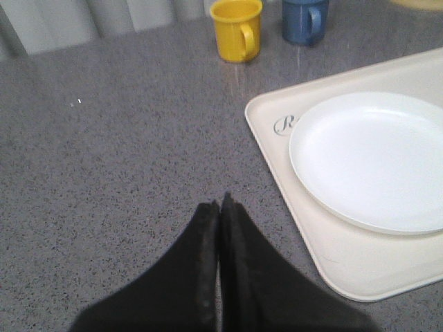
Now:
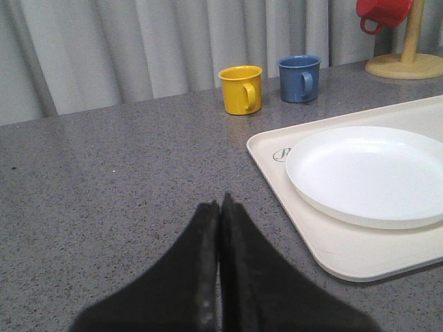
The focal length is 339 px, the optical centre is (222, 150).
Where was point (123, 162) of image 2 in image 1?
[108, 129]
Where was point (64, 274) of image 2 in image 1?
[59, 281]
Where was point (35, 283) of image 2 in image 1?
[30, 292]
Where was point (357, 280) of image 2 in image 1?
[360, 300]
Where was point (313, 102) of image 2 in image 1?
[319, 44]
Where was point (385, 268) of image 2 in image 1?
[390, 285]
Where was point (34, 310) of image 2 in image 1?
[33, 324]
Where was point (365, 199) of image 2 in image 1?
[373, 191]
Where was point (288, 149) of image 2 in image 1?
[291, 117]
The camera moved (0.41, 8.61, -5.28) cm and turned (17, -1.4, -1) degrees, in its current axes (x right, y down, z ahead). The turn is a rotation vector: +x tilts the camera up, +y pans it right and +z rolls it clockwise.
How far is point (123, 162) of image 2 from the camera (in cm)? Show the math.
In image 1: (108, 129)
Lens distortion: small
Corrected for the turn = (108, 129) rotated by (-17, 1.4, 1) degrees = (114, 229)
Disparity in y = 229 - 162 = 67 px
Pixels from centre = 229 - 150 = 79 px
Depth = (focal length × move down - pixels from centre × move ahead) / disparity = (339 × 8.61 - 79 × (-5.28)) / 67 = (2918.79 - (-417.12)) / 67 = 3335.91 / 67 = 49.8 cm
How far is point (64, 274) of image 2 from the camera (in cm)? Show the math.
In image 1: (59, 281)
Lens distortion: small
Corrected for the turn = (59, 281) rotated by (-17, 1.4, 1) degrees = (37, 410)
Disparity in y = 410 - 274 = 136 px
Pixels from centre = 410 - 150 = 260 px
Depth = (focal length × move down - pixels from centre × move ahead) / disparity = (339 × 8.61 - 260 × (-5.28)) / 136 = (2918.79 - (-1372.8)) / 136 = 4291.59 / 136 = 31.6 cm
